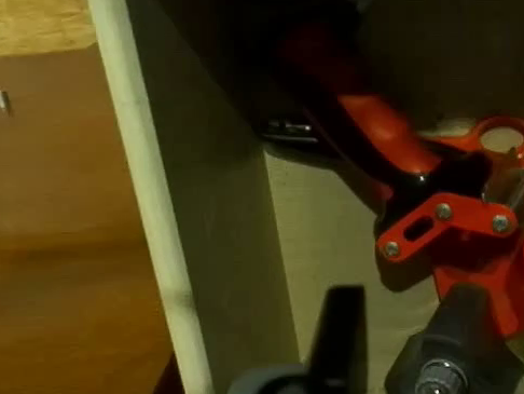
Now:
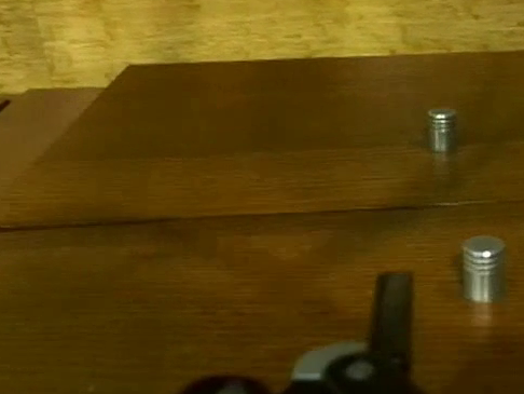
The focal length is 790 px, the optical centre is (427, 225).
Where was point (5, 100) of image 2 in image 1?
[76, 53]
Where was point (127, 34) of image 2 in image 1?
out of view
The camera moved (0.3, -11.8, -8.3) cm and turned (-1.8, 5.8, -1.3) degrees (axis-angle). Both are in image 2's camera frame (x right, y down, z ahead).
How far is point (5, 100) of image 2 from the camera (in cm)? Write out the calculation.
Match in image 1: (76, 53)
Lens distortion: small
With the camera's turn undone = (76, 53) rotated by (1.8, -5.8, 1.3) degrees = (-23, 8)
Shift in y = 8 - 100 = -92 px
Pixels from centre = 8 - 225 = -217 px
Depth = (focal length * move down - pixels from centre * move ahead) / shift = (790 * (-11.8) - (-217) * (-8.3)) / (-92) = (-9322 - 1801.1) / (-92) = -11123.1 / (-92) = 120.9 cm
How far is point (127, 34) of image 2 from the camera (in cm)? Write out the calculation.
Match in image 1: out of view, so can't triangulate
Depth ~ 123.0 cm
